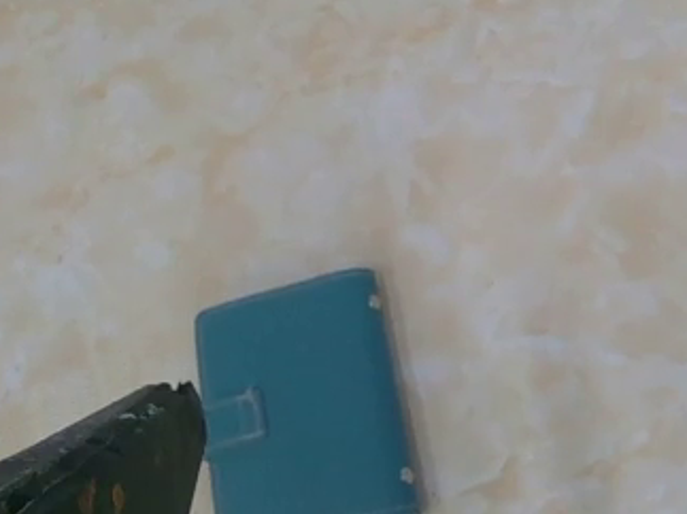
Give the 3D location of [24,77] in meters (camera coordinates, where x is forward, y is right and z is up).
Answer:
(0.511, -0.163, 0.093)

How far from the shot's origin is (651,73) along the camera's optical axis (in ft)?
1.281

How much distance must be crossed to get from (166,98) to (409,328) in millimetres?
179

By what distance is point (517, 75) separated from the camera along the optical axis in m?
0.413

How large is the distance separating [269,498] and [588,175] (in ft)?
0.610

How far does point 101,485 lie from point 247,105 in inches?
14.00

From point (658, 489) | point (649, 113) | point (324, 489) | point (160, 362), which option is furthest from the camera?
point (160, 362)

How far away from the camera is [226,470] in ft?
1.218

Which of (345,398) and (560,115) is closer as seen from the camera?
(345,398)

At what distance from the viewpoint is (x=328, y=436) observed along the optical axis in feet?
1.189

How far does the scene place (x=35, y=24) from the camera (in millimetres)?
523

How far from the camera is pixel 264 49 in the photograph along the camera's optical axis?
465 millimetres

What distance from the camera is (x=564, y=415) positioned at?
352mm

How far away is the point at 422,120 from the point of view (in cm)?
42.1

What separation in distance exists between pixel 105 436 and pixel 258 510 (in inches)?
10.03

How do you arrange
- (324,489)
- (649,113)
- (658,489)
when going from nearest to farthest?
1. (658,489)
2. (324,489)
3. (649,113)

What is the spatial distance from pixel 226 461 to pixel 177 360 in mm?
65

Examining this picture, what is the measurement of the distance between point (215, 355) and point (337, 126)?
0.122 m

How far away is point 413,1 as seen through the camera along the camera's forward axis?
0.446 meters

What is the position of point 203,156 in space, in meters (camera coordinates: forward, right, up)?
(0.455, -0.064, 0.048)

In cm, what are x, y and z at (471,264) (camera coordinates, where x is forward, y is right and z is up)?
(38.8, 5.5, -0.3)

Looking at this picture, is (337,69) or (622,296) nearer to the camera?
(622,296)

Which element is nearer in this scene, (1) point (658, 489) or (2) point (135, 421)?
(2) point (135, 421)
